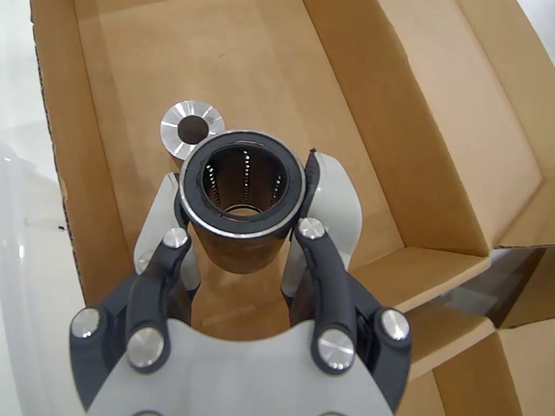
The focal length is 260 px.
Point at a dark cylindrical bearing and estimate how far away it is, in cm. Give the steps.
Pixel: (240, 242)
Opposite edges: (194, 226), (302, 167)
Size in pixels = √((302 - 194)² + (226 - 167)²) = 123 px
Real size ≈ 5.0 cm
Depth = focal length × real size / size in pixels = 260 × 5.0 / 123 = 10.6 cm
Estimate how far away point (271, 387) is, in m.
0.051
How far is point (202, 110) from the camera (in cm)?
15.0
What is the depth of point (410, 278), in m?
0.146
